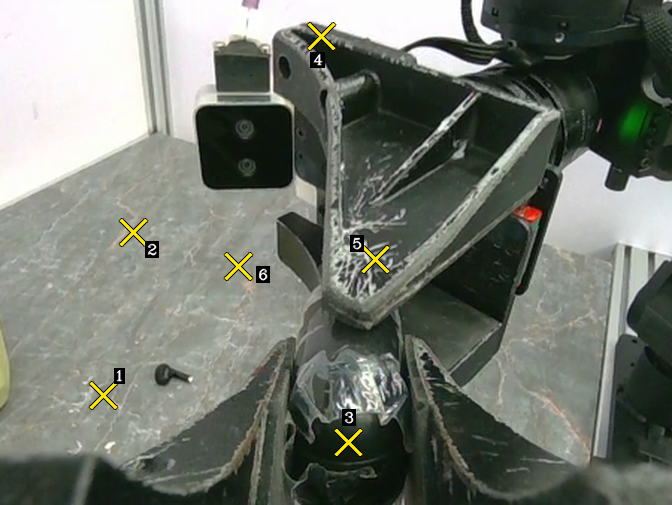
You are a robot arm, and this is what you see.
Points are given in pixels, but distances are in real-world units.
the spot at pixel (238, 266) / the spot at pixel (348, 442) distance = 568 millimetres
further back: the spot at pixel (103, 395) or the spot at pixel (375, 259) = the spot at pixel (103, 395)
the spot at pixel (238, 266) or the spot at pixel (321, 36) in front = the spot at pixel (321, 36)
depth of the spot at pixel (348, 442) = 104 millimetres
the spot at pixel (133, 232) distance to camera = 703 millimetres
